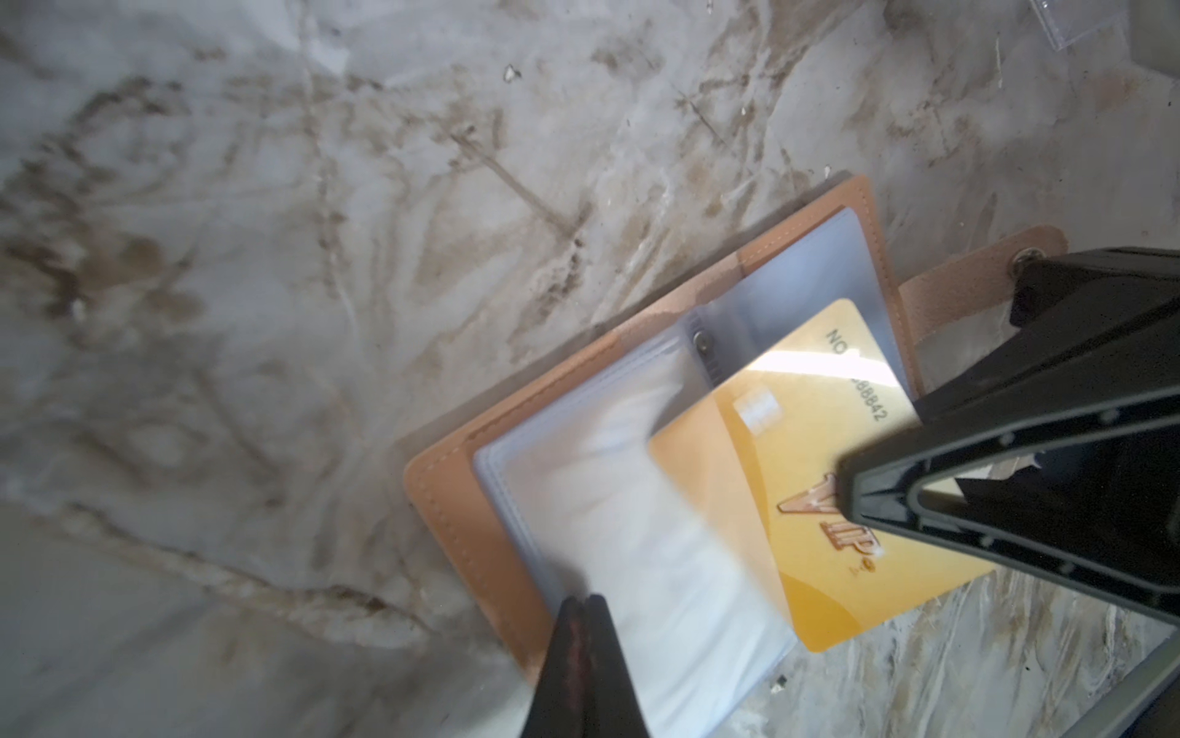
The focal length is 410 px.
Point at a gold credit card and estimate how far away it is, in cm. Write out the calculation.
Location: (818, 447)
Endpoints: (745, 366), (891, 618)
Apparent span = √((891 - 745)² + (618 - 366)²) = 291 px
Physical span ≈ 7.9 cm
Depth = focal length × physical span / apparent span = 410 × 7.9 / 291 = 11.1 cm
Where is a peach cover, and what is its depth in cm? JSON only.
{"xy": [447, 511], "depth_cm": 9.0}
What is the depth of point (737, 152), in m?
0.118
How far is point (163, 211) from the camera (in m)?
0.071
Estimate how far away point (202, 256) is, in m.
0.074
